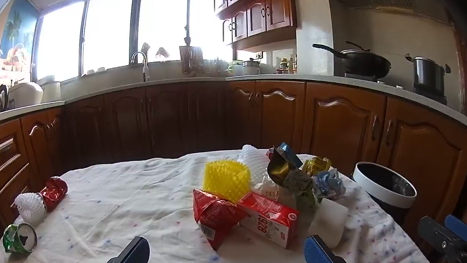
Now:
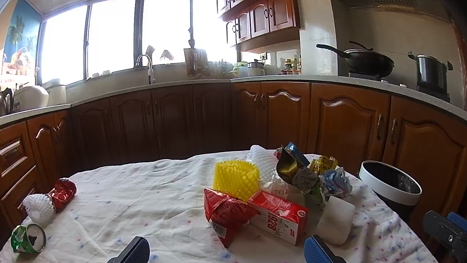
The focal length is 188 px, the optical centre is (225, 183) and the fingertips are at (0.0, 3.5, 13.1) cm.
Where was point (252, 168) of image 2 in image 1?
[243, 168]
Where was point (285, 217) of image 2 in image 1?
[275, 219]
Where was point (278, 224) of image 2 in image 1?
[268, 226]
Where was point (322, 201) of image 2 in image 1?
[314, 203]
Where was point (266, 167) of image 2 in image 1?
[257, 167]
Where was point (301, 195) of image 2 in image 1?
[292, 197]
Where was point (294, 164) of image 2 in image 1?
[285, 166]
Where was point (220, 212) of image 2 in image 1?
[209, 213]
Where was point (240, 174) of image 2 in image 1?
[231, 175]
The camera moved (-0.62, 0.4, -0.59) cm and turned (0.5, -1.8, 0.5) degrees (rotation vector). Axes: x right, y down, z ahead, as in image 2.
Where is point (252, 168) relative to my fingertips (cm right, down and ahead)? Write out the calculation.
Same point in image 1: (243, 168)
Lens distortion: small
Without the rotation = (243, 168) rotated by (-0.5, 1.8, -0.5) degrees = (249, 169)
Shift in x = 249 - 252 = -3 px, too small to triangulate
Estimated depth ~ 30.3 cm
Right of the camera = (x - centre x) * depth / focal length = (252 - 225) * 30.3 / 188 = 4.4 cm
Down from the camera = (y - centre y) * depth / focal length = (168 - 183) * 30.3 / 188 = -2.4 cm
From the fingertips = (right, down, depth) - fingertips = (4.4, -2.4, 30.3) - (0.0, 3.5, 13.1) = (4.4, -5.9, 17.2) cm
Would the fingertips close on that exact spot? no
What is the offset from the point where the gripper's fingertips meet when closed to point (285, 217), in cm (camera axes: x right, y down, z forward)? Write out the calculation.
Same point in image 1: (275, 219)
Lens distortion: small
Without the rotation = (275, 219) rotated by (-0.5, 1.8, -0.5) degrees = (282, 221)
Shift in y = 221 - 217 = 4 px, too small to triangulate
Estimated depth ~ 22.4 cm
Right of the camera ~ 7.4 cm
Down from the camera ~ 4.2 cm
From the fingertips = (right, down, depth) - fingertips = (7.4, 4.2, 22.4) - (0.0, 3.5, 13.1) = (7.4, 0.7, 9.3) cm
Would the fingertips close on that exact spot? no
